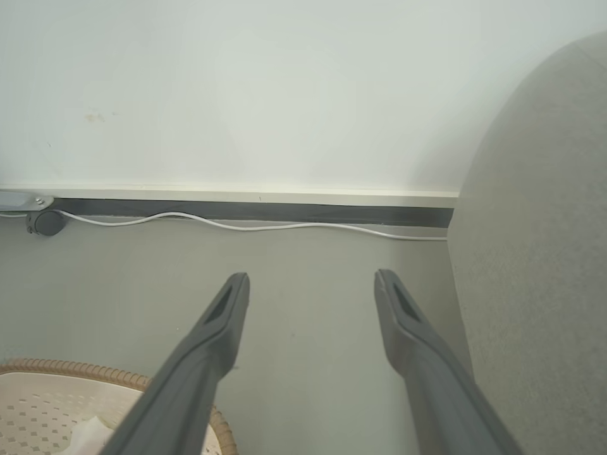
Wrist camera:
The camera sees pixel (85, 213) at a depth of 27.0 in.
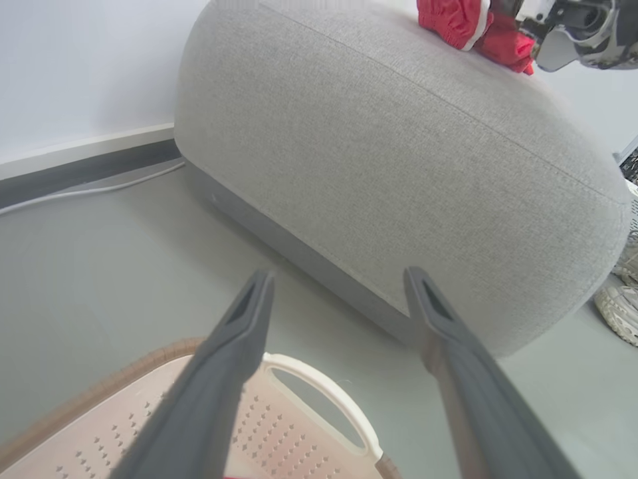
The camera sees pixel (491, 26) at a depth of 14.7 in.
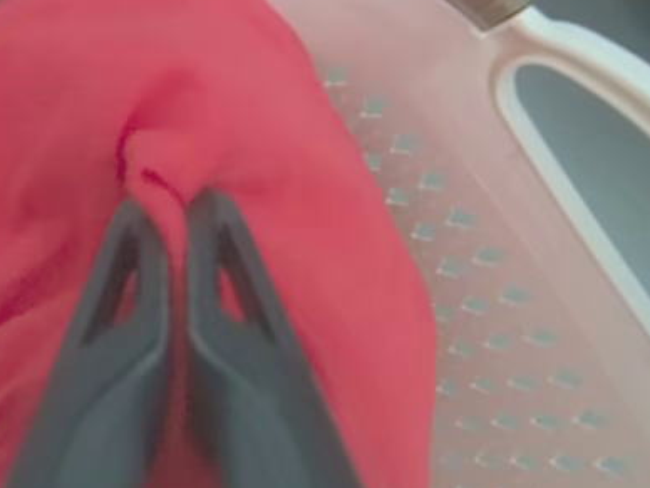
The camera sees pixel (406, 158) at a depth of 7.7 in.
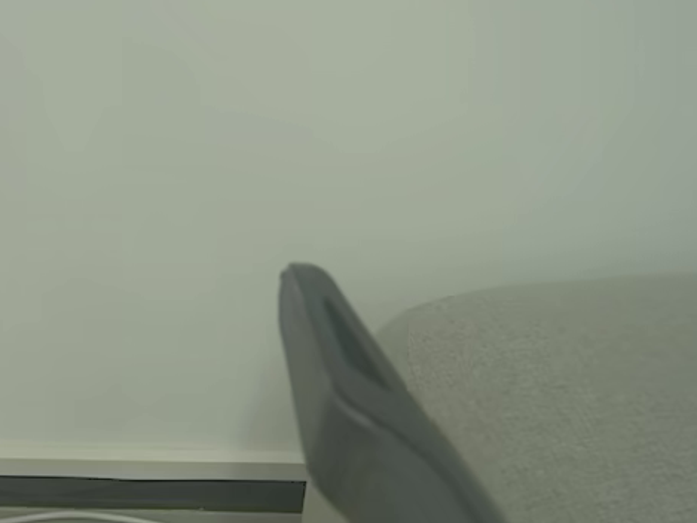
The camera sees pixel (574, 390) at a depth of 14.9 in.
